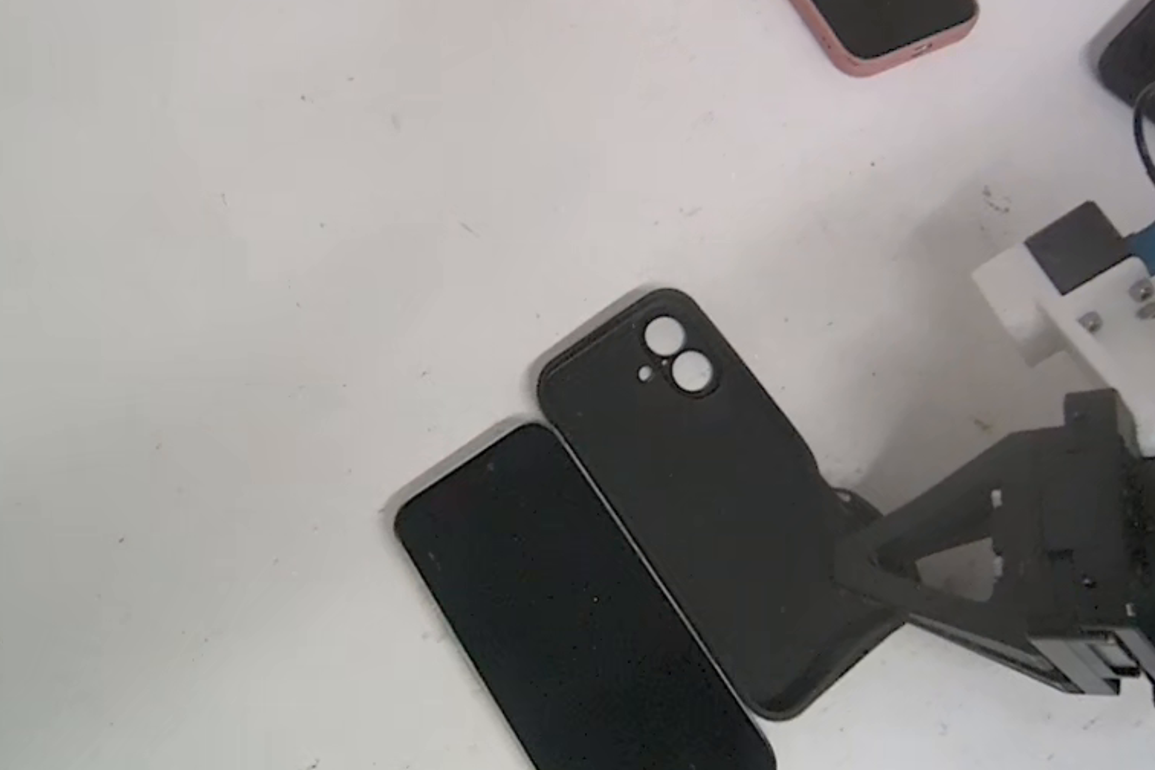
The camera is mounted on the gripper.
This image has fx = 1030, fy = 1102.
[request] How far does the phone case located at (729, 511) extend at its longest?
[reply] Approx. 15 centimeters.
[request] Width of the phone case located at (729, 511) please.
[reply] Approx. 8 centimeters.
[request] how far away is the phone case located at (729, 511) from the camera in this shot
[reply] Approx. 38 centimeters.
